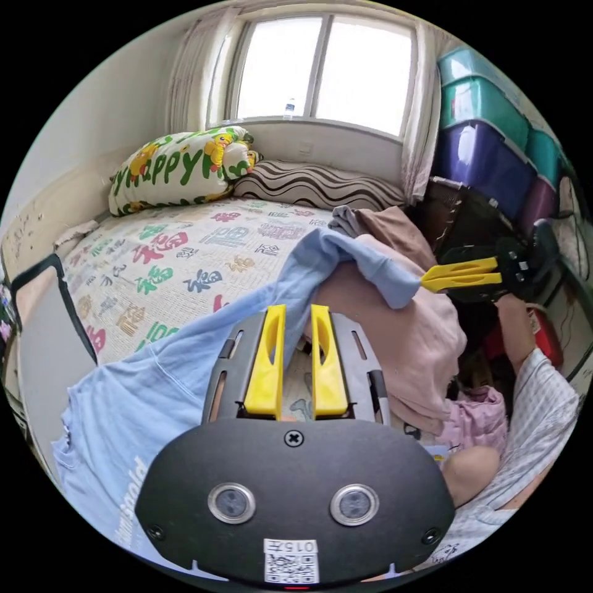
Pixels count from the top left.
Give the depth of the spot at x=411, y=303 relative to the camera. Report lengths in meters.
0.239 meters from the camera.

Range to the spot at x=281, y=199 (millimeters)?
Around 810 millimeters.

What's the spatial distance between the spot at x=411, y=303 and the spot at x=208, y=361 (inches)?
That's roughly 12.3 inches.

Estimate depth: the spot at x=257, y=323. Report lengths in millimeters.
It's 99 millimeters away.

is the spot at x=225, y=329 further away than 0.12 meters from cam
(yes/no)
yes

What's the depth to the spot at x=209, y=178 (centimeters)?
Depth: 65.0 centimeters.

